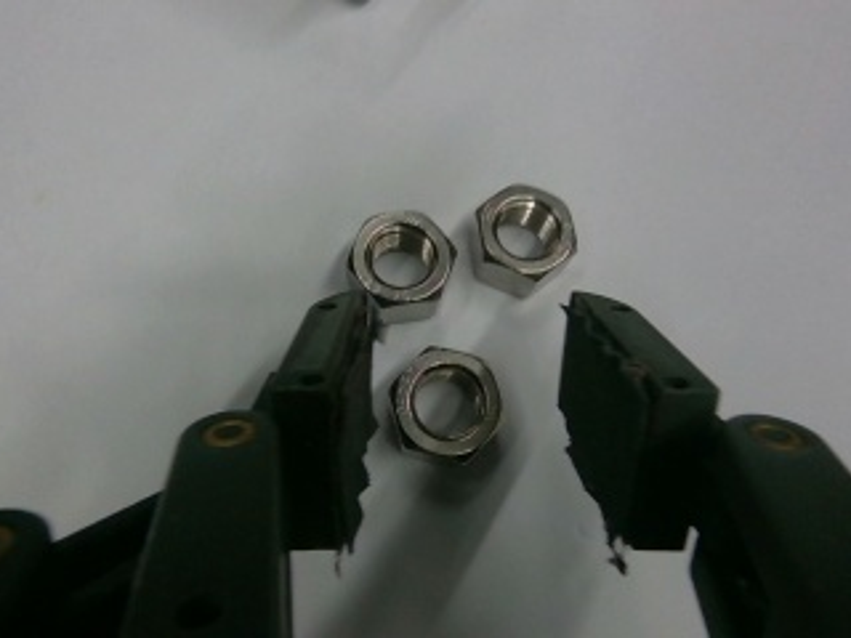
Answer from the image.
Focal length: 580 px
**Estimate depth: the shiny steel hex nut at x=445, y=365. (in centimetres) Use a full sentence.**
The estimated depth of the shiny steel hex nut at x=445, y=365 from the camera is 11.6 cm.

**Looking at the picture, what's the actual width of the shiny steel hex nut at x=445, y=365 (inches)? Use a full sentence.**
The shiny steel hex nut at x=445, y=365 is roughly 0.8 in across.

